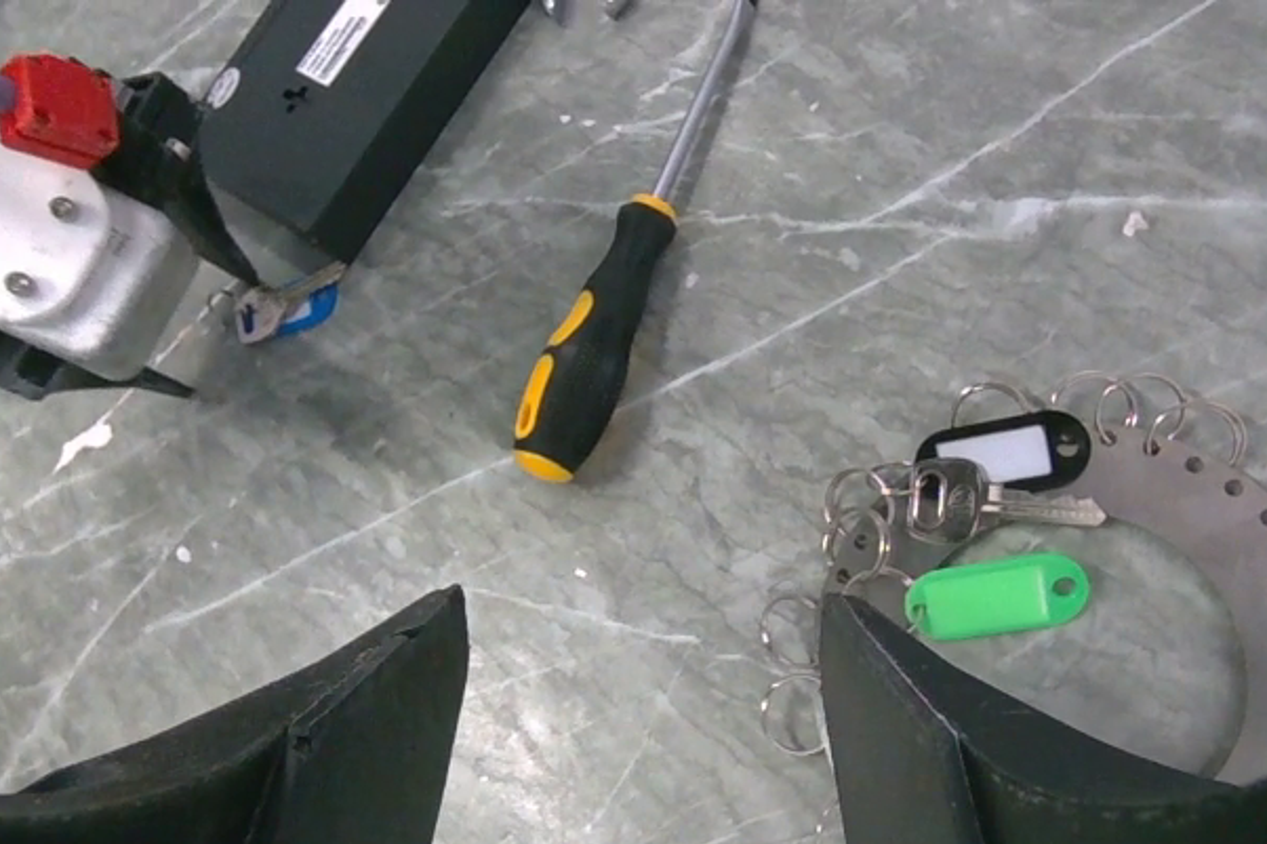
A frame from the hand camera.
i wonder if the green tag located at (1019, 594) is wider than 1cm yes
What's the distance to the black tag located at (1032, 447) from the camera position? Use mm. Estimated at 260mm.
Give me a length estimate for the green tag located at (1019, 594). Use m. 0.05m end to end.
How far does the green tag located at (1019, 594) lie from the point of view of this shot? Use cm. It's roughly 25cm from the lens.
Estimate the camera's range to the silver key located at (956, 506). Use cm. The depth is 26cm.
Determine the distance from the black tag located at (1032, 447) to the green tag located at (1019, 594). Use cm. Around 4cm, point to point.
